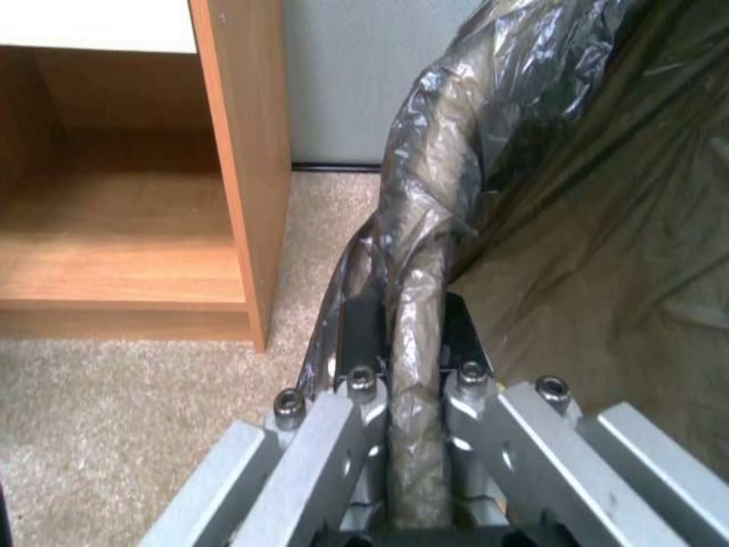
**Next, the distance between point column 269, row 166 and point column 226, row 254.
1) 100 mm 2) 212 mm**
1

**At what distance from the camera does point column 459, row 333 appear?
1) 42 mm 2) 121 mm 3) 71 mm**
2

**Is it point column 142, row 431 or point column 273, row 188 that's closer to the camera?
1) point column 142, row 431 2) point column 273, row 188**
1

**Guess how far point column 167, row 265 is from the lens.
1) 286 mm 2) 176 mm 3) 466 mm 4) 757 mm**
3

